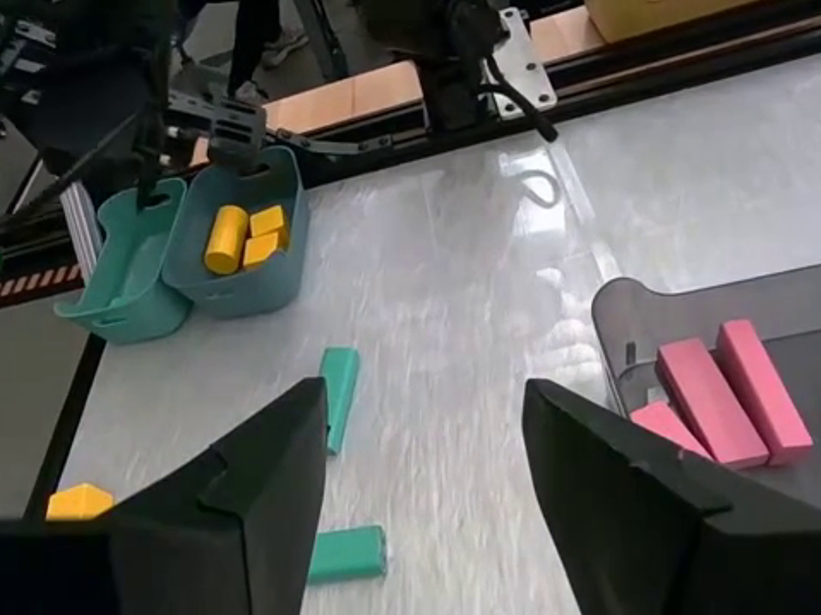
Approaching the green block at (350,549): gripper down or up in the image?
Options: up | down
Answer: down
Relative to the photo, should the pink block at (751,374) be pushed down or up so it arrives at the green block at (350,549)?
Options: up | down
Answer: down
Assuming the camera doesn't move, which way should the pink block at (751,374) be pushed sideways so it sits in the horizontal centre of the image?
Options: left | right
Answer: left
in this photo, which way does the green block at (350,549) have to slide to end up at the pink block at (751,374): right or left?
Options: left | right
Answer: right
